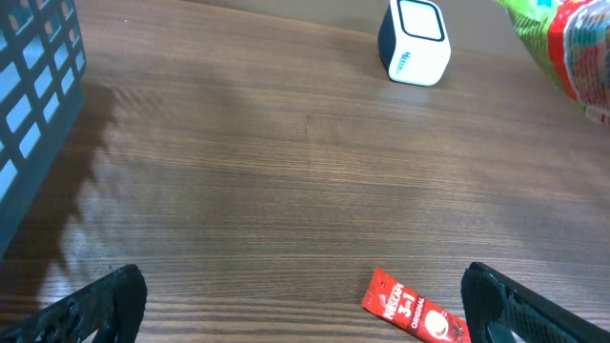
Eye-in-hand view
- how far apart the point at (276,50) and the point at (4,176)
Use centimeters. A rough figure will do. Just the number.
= 37
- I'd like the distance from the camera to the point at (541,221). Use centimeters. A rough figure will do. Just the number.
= 33
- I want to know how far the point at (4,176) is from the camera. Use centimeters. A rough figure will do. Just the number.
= 18
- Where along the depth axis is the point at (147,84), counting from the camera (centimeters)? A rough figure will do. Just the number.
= 35
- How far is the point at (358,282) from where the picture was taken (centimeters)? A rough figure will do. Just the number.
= 24
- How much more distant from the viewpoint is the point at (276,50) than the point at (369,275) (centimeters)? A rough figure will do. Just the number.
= 22
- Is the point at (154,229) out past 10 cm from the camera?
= Yes
